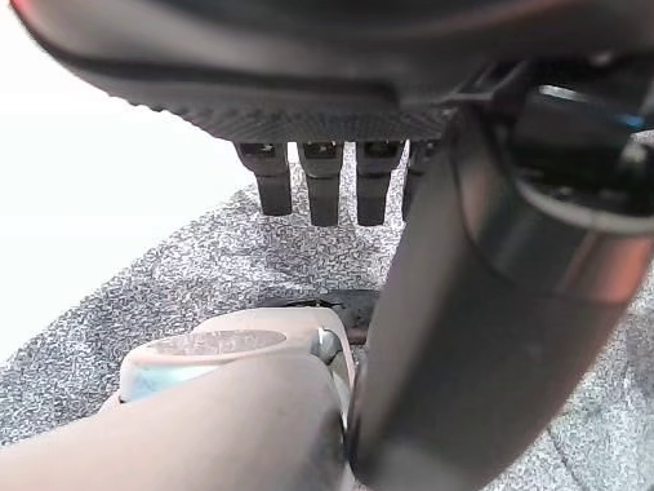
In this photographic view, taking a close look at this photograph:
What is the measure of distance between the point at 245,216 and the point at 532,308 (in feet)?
1.476

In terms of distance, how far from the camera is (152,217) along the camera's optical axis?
0.479m

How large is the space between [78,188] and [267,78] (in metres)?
0.509

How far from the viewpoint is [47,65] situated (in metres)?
0.482

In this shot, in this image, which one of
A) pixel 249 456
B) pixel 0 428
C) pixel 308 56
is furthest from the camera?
pixel 0 428

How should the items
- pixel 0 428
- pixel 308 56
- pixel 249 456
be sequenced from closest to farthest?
pixel 308 56, pixel 249 456, pixel 0 428

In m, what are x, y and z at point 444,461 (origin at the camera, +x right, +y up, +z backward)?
(0.023, -0.043, -0.078)

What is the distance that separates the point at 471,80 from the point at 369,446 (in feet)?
0.241

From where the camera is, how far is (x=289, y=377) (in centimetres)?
12.4

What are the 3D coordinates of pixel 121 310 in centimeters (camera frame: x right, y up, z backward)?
(-24.0, -7.6, -46.8)

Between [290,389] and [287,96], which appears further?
[290,389]

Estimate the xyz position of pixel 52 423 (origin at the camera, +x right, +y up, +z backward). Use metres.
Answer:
(-0.298, -0.192, -0.436)

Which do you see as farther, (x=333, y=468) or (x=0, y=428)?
(x=0, y=428)

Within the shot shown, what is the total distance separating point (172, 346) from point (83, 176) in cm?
38.5

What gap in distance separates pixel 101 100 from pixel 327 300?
366 mm

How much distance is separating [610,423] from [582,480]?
78mm

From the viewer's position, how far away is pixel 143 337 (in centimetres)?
46.6

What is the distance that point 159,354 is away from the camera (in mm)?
173

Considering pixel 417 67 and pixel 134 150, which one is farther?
pixel 134 150

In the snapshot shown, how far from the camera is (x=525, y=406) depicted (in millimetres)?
65

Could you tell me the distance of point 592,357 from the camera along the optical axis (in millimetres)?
60

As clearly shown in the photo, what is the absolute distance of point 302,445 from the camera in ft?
0.325

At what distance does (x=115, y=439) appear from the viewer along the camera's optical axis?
0.075m
